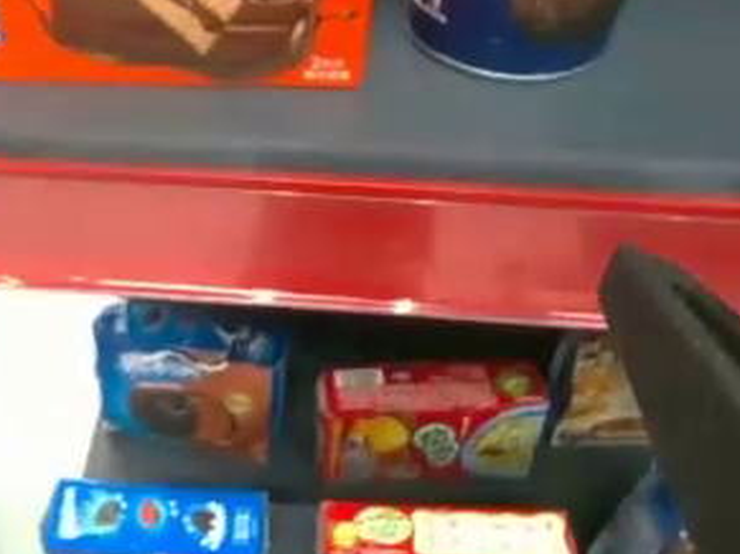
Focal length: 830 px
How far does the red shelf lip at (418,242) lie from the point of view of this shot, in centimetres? Estimated at 24.3 cm.
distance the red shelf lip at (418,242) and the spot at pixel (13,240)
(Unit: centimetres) Around 12.0 cm, point to point.
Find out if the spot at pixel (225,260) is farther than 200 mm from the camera yep
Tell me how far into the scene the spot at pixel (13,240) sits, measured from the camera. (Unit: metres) Approximately 0.240 m.
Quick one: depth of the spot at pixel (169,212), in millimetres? Maybe 237 mm.
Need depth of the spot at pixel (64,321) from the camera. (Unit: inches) Estimated at 51.7 in.
